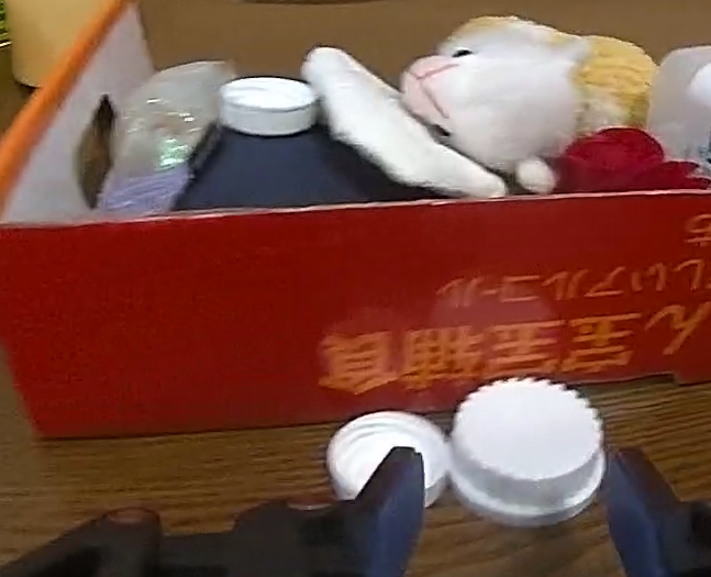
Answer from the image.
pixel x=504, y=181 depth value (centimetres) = 28.4
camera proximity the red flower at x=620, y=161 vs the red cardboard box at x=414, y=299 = red cardboard box
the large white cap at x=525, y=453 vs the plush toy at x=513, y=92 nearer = large white cap
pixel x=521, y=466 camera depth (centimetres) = 19.2
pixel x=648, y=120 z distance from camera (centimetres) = 30.4
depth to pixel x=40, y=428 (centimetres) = 22.1
